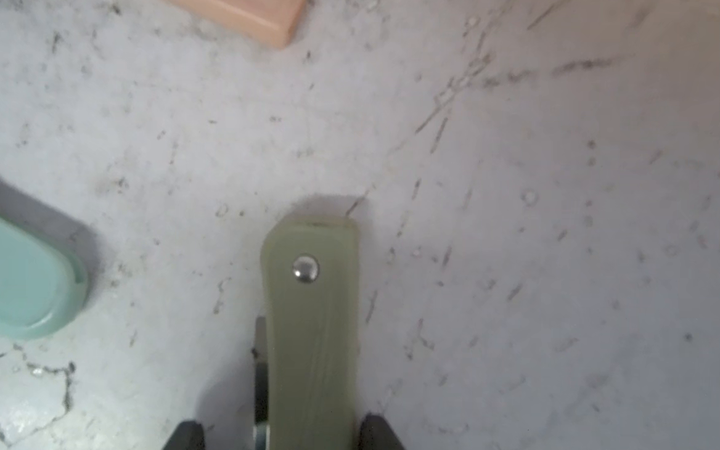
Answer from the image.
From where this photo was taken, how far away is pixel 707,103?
Roughly 0.115 m
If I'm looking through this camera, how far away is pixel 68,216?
Roughly 0.088 m
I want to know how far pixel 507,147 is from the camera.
Roughly 0.106 m
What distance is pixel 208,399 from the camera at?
Roughly 0.094 m
